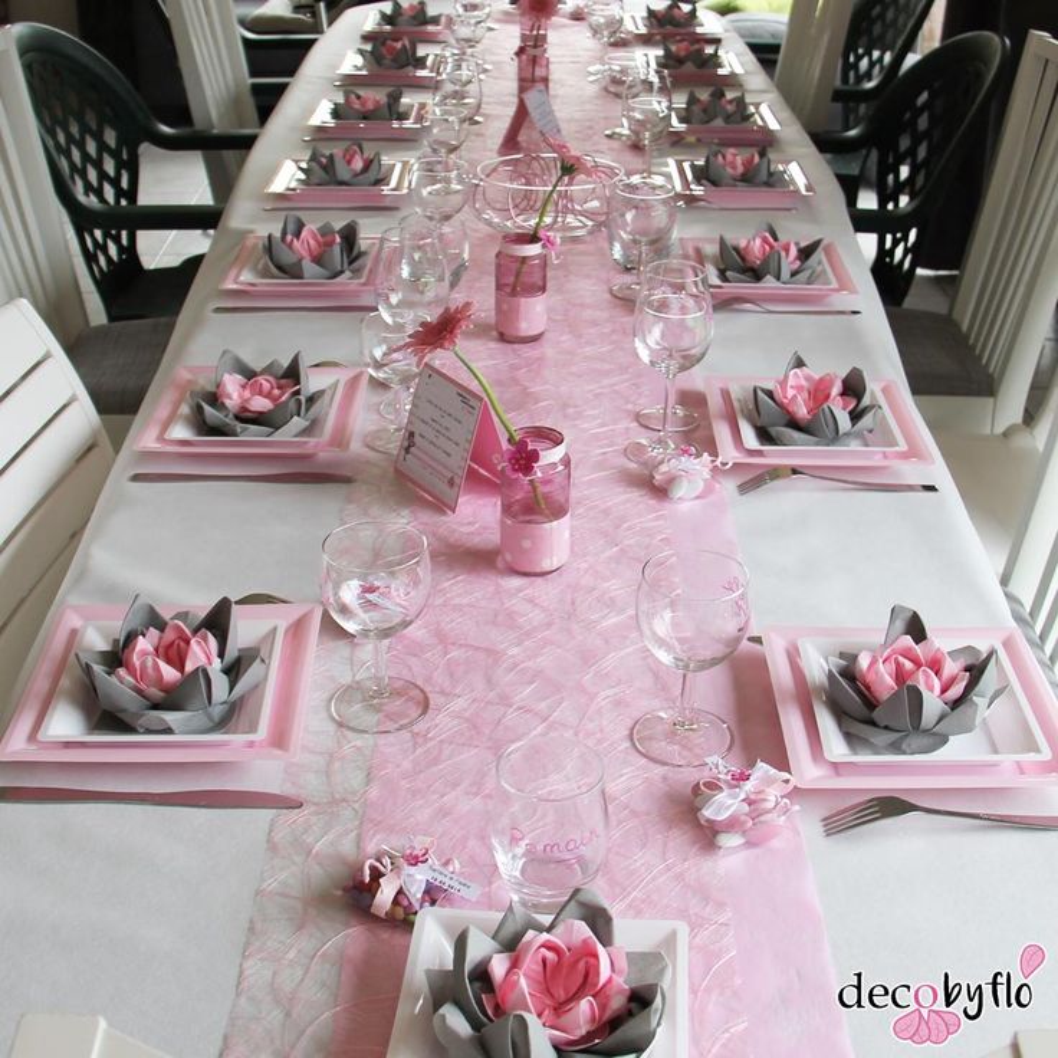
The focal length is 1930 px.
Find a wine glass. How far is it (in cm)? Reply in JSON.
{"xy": [690, 646], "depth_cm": 147.8}
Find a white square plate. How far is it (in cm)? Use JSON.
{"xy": [959, 749], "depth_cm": 149.2}
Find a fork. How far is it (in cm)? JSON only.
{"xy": [825, 477], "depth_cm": 184.1}
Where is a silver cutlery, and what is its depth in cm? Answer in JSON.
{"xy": [237, 479], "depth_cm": 184.6}
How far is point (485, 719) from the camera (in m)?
1.545
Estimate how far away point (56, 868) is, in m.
1.421
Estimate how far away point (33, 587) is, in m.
1.909
